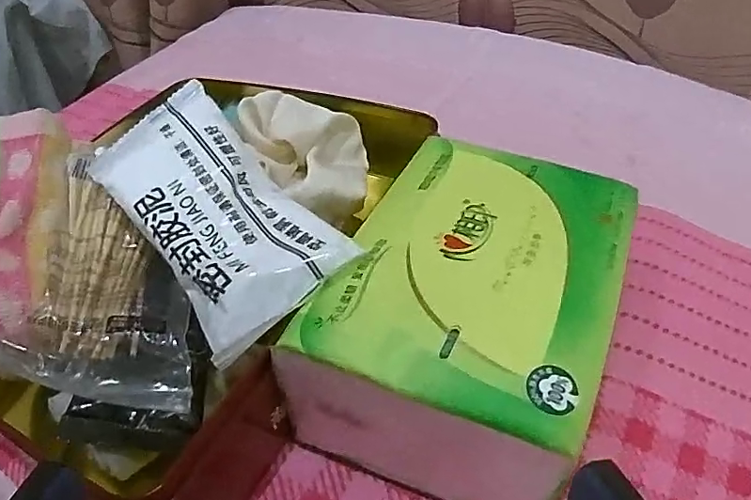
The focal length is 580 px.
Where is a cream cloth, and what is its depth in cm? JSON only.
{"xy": [312, 149], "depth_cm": 23.5}
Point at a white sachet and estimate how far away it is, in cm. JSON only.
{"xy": [218, 215], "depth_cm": 19.2}
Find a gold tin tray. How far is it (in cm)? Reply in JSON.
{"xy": [180, 497], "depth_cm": 15.4}
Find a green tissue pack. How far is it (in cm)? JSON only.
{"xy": [462, 300], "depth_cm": 16.5}
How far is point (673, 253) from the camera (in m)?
0.258
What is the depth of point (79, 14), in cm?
73.0
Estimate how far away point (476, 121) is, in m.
0.361
